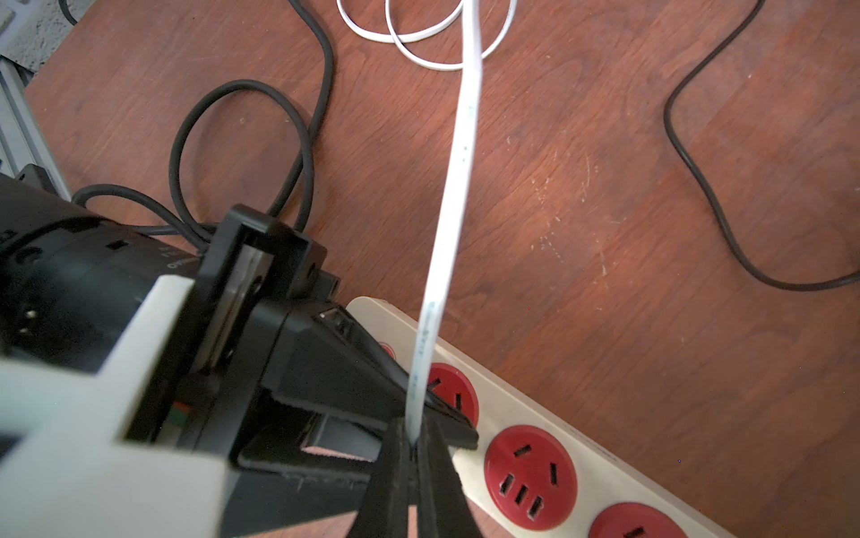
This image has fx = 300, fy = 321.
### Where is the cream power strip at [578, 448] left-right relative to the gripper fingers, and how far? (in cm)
right: 6.8

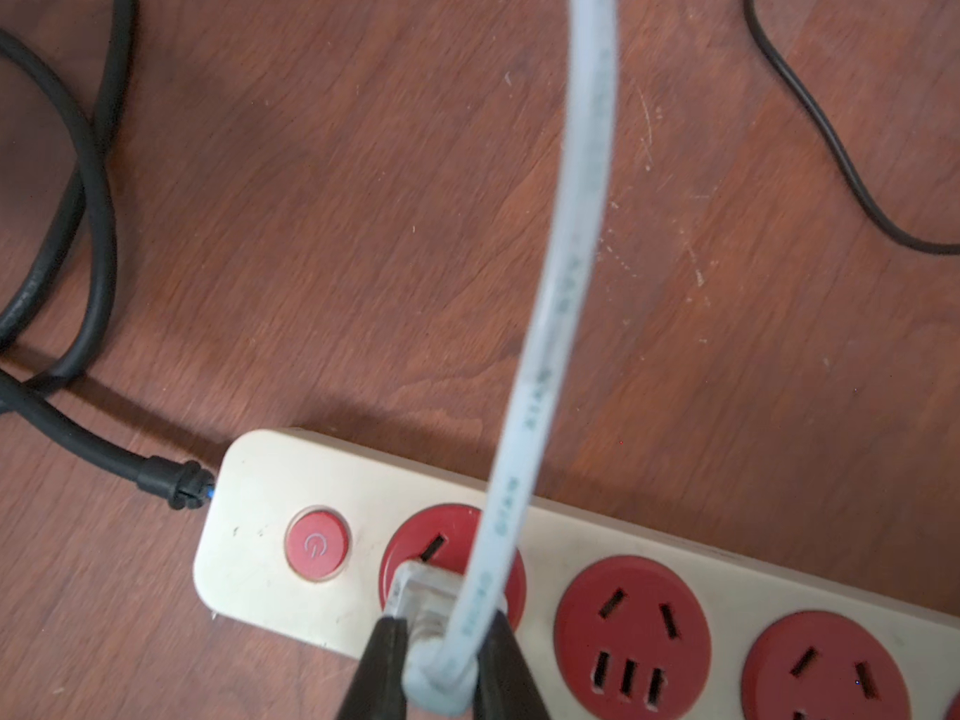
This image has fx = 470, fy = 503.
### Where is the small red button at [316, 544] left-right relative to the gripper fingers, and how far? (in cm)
left: 3.3

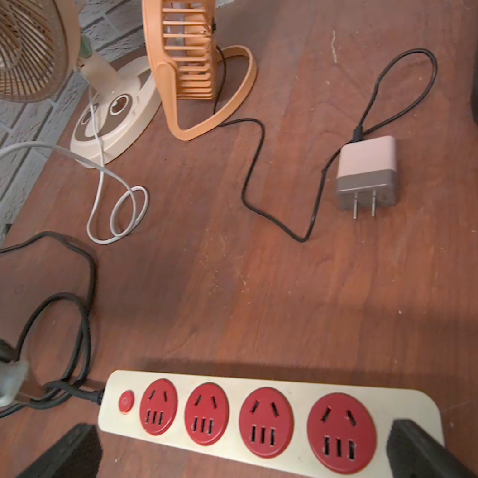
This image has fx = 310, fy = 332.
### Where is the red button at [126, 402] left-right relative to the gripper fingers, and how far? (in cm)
left: 9.6

